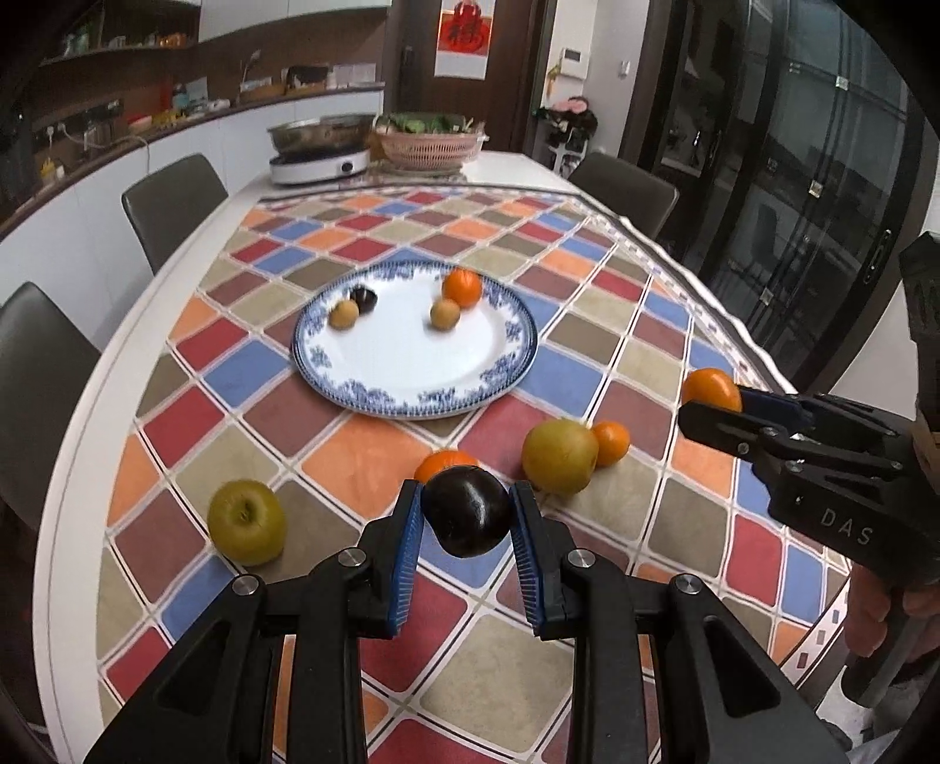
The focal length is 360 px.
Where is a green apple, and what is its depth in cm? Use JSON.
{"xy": [246, 518], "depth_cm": 15.6}
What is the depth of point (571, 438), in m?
0.20
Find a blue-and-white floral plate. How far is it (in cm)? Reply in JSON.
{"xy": [393, 367], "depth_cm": 28.8}
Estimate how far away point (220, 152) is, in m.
1.18
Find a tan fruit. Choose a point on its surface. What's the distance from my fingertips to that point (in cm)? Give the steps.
Where the fingertips would meet: pixel (465, 493), depth: about 13.1 cm
Tan fruit: pixel (559, 449), depth: about 20.2 cm
Forward = object depth - fingertip depth = 20.2 - 13.1 = 7.1 cm
Right of the fingertips: about 5.4 cm
Down from the fingertips: about -0.6 cm
Straight-line distance = sqrt(forward^2 + right^2 + down^2) = sqrt(7.1^2 + 5.4^2 + (-0.6)^2) = 8.9 cm
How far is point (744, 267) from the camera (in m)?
1.07
